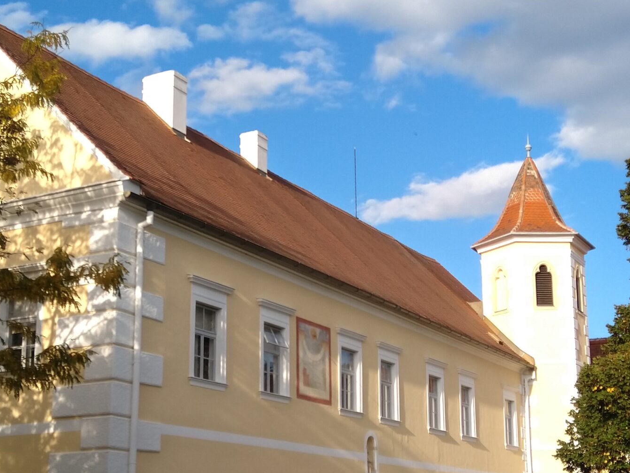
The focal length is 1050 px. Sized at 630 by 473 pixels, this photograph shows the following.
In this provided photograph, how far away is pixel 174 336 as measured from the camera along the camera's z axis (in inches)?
761

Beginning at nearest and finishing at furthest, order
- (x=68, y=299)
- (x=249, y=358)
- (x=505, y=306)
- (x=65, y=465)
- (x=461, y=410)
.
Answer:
(x=68, y=299), (x=65, y=465), (x=249, y=358), (x=461, y=410), (x=505, y=306)

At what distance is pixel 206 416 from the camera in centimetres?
1966

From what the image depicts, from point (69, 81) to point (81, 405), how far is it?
8.40 meters

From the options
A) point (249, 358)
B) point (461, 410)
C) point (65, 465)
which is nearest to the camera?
point (65, 465)

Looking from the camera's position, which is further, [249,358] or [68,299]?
[249,358]

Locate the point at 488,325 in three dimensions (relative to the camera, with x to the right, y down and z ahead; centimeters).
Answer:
(621, 320, 3736)

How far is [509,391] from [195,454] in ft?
60.8

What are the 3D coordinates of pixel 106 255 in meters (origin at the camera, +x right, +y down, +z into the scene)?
(-3.69, 0.35, 18.53)

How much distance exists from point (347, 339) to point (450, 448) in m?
6.54

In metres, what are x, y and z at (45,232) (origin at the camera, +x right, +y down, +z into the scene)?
(-5.01, -0.07, 19.60)

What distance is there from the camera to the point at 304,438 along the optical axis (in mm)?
22806

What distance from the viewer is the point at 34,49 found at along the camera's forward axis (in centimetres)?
1441

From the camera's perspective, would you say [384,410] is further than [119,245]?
Yes

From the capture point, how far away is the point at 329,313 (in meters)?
24.6

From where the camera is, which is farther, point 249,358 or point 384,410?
point 384,410

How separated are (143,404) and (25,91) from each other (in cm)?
627

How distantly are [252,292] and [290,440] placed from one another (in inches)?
132

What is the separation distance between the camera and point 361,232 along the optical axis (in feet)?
112

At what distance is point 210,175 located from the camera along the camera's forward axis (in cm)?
2467

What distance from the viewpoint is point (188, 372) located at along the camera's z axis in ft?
63.9

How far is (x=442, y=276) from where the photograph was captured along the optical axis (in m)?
39.6

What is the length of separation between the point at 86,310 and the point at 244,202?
7.21 meters
